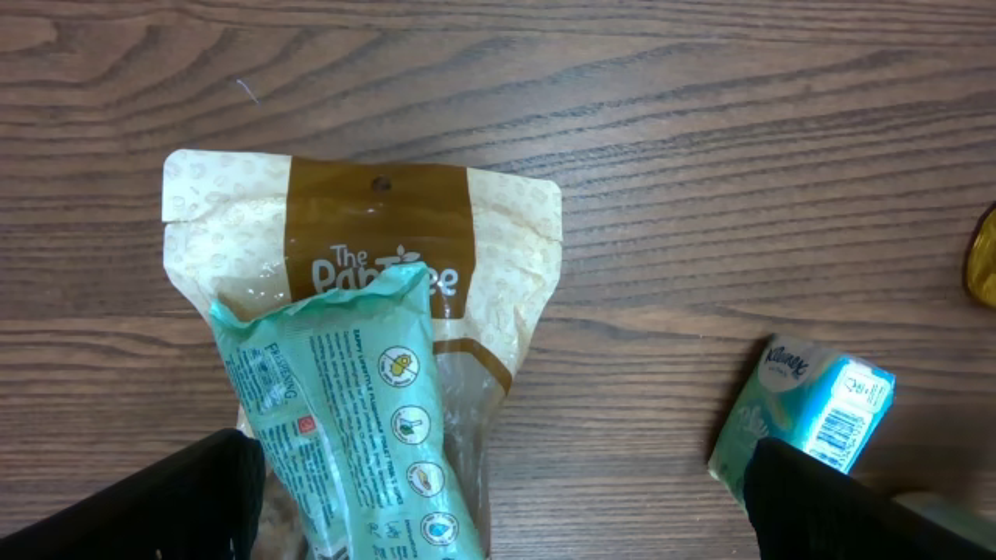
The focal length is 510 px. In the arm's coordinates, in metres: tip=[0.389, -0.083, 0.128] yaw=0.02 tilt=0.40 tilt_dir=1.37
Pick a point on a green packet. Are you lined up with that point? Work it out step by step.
Green packet: at (330, 363)
Going straight down, the gripper lands at: (472, 350)
Offset right in the picture ≈ -0.046 m
Offset up in the picture ≈ 0.004 m
Picture right, in the arm's axes = (cos(yaw), sin(yaw)) = (cos(0.02), sin(0.02)) = (1.000, 0.020)
Picture up, in the arm's axes = (-sin(yaw), cos(yaw)) = (-0.020, 1.000)
Move = offset right * picture right + offset up * picture up = -0.046 * (1.000, 0.020) + 0.004 * (-0.020, 1.000) = (-0.046, 0.003) m
New position = tip + move = (0.389, -0.083) + (-0.046, 0.003) = (0.343, -0.080) m
Distance to move = sqrt((-0.046)^2 + 0.003^2) = 0.046 m
Lined up (within 0.02 m)? 0.046 >= 0.02, so no
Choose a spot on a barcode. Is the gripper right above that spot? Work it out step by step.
Barcode: at (842, 430)
Going straight down, the gripper lands at: (472, 350)
Offset right in the picture ≈ 0.139 m
Offset up in the picture ≈ -0.028 m
Picture right, in the arm's axes = (cos(yaw), sin(yaw)) = (cos(0.02), sin(0.02)) = (1.000, 0.020)
Picture up, in the arm's axes = (-sin(yaw), cos(yaw)) = (-0.020, 1.000)
Move = offset right * picture right + offset up * picture up = 0.139 * (1.000, 0.020) + (-0.028) * (-0.020, 1.000) = (0.140, -0.025) m
New position = tip + move = (0.389, -0.083) + (0.140, -0.025) = (0.529, -0.108) m
Distance to move = sqrt(0.140^2 + (-0.025)^2) = 0.142 m
Lined up (within 0.02 m)? 0.142 >= 0.02, so no
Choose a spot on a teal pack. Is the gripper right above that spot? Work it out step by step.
Teal pack: at (814, 399)
Going straight down, the gripper lands at: (472, 350)
Offset right in the picture ≈ 0.132 m
Offset up in the picture ≈ -0.018 m
Picture right, in the arm's axes = (cos(yaw), sin(yaw)) = (cos(0.02), sin(0.02)) = (1.000, 0.020)
Picture up, in the arm's axes = (-sin(yaw), cos(yaw)) = (-0.020, 1.000)
Move = offset right * picture right + offset up * picture up = 0.132 * (1.000, 0.020) + (-0.018) * (-0.020, 1.000) = (0.132, -0.015) m
New position = tip + move = (0.389, -0.083) + (0.132, -0.015) = (0.521, -0.098) m
Distance to move = sqrt(0.132^2 + (-0.015)^2) = 0.133 m
Lined up (within 0.02 m)? 0.133 >= 0.02, so no
